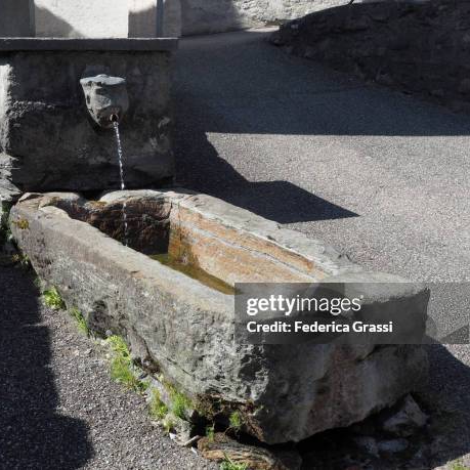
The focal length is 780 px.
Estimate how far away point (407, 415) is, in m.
3.406
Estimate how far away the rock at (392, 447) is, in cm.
333.6
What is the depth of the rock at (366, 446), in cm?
334.5
